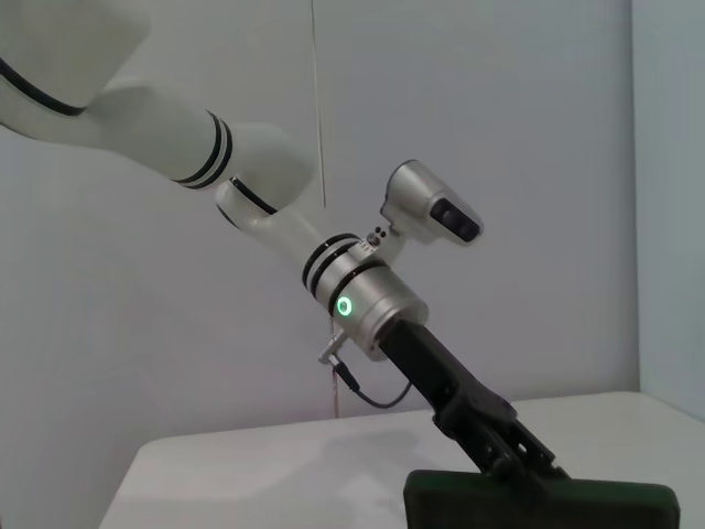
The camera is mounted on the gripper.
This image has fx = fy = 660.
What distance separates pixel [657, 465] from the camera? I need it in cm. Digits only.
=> 64.8
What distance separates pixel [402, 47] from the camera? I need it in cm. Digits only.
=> 71.6
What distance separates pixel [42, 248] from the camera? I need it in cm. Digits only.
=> 67.4
